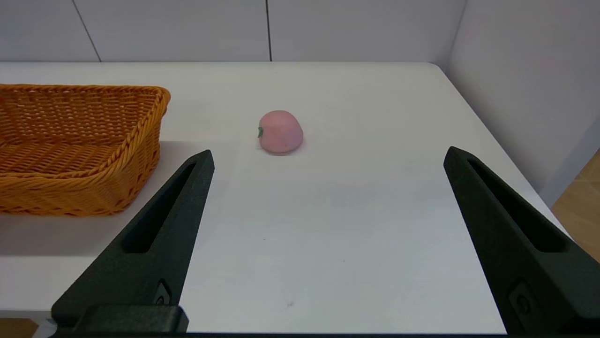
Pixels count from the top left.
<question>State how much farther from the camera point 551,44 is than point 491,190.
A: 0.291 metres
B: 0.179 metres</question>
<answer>A</answer>
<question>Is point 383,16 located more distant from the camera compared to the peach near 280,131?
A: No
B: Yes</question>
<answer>B</answer>
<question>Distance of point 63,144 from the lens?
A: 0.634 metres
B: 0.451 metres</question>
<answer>B</answer>
